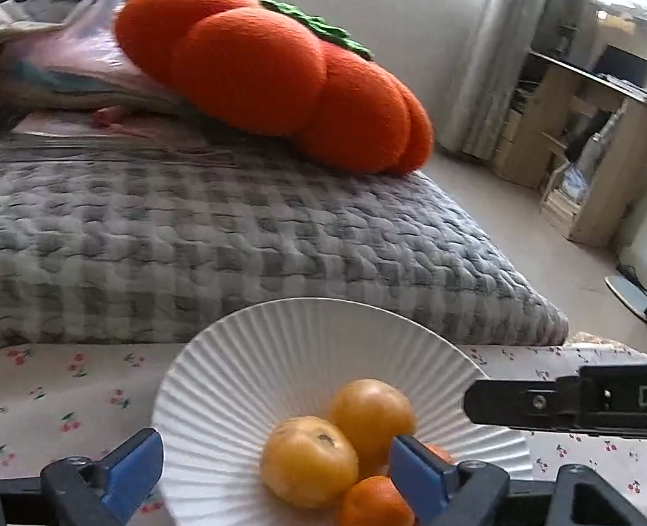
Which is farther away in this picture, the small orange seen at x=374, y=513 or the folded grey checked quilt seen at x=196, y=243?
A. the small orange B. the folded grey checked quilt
B
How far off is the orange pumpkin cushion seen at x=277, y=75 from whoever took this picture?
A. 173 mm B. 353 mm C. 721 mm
B
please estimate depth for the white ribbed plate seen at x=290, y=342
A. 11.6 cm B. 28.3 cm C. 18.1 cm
B
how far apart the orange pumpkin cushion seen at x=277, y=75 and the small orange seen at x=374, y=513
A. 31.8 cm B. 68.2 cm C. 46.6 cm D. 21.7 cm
A
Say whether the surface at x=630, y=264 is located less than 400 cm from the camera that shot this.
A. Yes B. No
A
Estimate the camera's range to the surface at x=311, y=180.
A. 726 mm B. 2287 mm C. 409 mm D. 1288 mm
C
